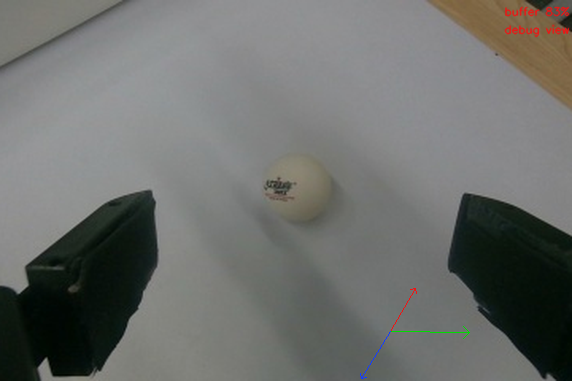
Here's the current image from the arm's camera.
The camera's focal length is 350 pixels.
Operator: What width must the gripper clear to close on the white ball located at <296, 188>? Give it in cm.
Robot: 4.0 centimetres.
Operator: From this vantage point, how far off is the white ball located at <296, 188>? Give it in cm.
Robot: 18.4 centimetres.
